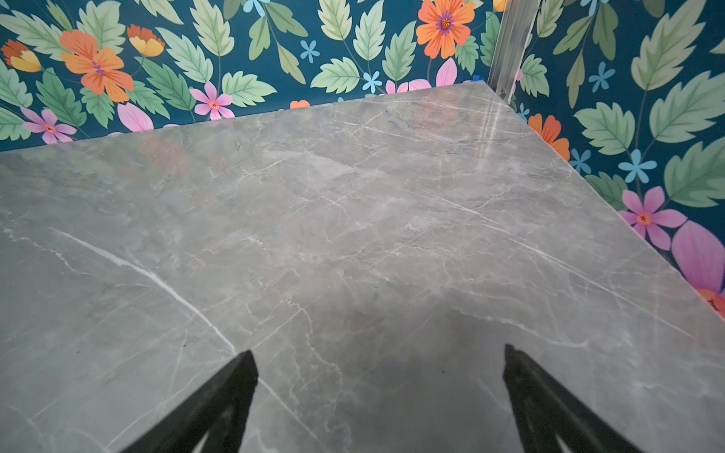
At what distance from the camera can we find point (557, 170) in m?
0.267

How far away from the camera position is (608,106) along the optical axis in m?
0.287

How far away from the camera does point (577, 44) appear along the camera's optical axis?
0.314m

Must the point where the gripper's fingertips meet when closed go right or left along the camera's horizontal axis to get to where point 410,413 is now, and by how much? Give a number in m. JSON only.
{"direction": "right", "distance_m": 0.018}

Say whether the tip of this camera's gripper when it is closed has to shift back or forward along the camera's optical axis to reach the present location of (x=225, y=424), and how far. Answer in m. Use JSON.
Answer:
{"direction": "back", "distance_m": 0.029}

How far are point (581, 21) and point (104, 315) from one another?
54.9 centimetres

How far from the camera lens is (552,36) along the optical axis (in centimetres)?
34.7

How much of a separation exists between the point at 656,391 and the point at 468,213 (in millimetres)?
154

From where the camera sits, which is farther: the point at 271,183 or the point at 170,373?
the point at 271,183

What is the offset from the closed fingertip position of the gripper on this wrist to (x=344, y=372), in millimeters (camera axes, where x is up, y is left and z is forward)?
(-41, 21, 66)

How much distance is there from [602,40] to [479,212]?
0.244 m

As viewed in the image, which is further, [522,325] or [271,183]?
[271,183]

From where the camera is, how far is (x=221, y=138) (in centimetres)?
35.0

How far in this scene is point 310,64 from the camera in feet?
1.277

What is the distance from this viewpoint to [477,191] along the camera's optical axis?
255 millimetres

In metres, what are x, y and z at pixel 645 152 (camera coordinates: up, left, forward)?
(0.063, -0.269, 0.258)

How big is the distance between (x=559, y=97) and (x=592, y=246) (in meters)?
0.241

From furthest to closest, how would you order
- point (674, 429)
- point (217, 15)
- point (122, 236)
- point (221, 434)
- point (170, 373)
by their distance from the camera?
point (217, 15)
point (122, 236)
point (170, 373)
point (674, 429)
point (221, 434)

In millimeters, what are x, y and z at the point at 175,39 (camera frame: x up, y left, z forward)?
(227, 278, 345)

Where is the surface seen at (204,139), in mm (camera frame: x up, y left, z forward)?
(102, 243, 351)

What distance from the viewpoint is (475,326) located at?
0.173 m

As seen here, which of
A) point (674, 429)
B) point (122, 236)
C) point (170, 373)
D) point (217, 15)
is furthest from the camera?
point (217, 15)

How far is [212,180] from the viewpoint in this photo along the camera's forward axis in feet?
0.965

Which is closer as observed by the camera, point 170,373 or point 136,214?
point 170,373

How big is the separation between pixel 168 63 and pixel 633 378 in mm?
576

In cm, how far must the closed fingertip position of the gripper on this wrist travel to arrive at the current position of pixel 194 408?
5.6

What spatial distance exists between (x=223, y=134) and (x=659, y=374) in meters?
0.478
